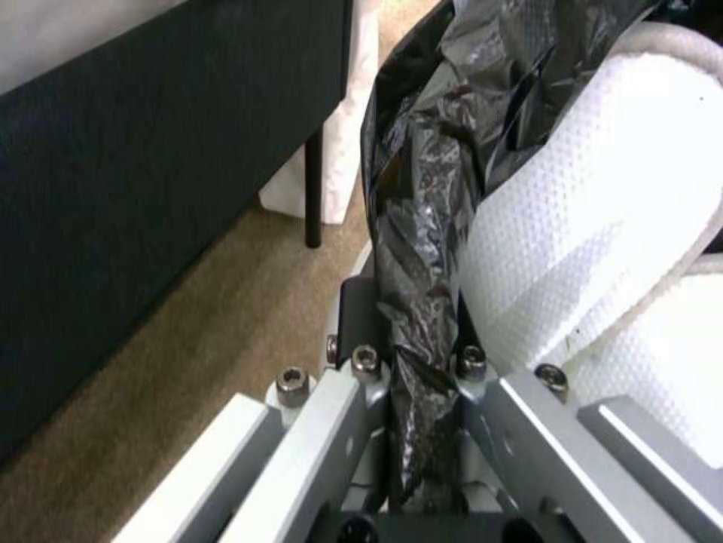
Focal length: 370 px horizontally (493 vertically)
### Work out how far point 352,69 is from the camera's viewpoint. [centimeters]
Depth: 44cm.

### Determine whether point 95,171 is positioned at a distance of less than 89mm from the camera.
no

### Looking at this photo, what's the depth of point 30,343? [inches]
About 9in from the camera.

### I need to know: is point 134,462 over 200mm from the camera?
yes

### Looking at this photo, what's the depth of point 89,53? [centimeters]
Its depth is about 19cm.

